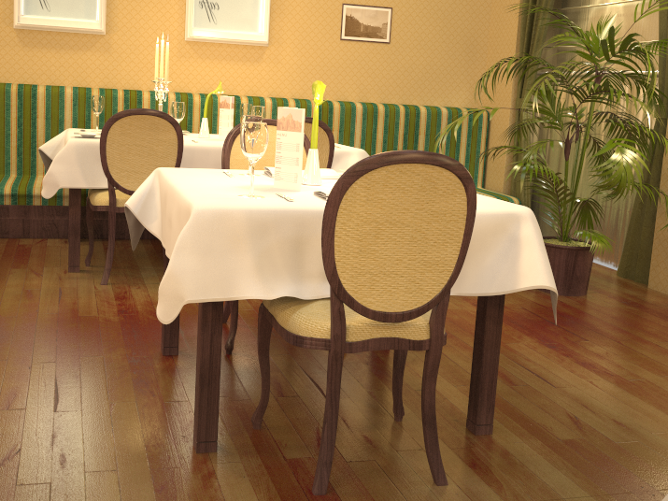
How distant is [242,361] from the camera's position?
335 centimetres

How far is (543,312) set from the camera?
14.6 ft

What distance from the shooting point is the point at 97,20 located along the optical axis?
6.12 metres

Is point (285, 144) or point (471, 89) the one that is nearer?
point (285, 144)

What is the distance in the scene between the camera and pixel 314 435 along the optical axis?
2.69 meters

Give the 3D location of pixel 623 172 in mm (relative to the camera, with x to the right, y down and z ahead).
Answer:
(1577, -428, 4572)

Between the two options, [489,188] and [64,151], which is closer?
[64,151]

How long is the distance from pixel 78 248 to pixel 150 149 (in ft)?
2.49

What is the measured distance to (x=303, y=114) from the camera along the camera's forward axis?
271 centimetres

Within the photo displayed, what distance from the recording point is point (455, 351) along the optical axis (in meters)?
3.67

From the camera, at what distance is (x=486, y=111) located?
23.3 ft

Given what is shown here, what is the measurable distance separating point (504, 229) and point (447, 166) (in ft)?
1.74

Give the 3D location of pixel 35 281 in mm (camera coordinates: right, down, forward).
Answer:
(-1599, 168, 4382)

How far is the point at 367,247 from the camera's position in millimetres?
2207

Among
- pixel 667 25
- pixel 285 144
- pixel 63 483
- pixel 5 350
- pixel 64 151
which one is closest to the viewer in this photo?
pixel 63 483

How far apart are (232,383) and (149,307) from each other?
1111mm

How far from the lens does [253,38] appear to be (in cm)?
646

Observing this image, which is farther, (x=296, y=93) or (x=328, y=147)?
(x=296, y=93)

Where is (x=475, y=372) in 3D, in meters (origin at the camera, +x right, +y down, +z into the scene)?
(0.46, 0.40, 2.78)

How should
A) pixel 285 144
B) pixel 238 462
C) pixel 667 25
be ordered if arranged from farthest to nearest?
pixel 667 25 > pixel 285 144 > pixel 238 462

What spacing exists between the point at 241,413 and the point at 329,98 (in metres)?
4.39

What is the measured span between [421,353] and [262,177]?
108 centimetres

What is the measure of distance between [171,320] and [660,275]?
12.4 ft
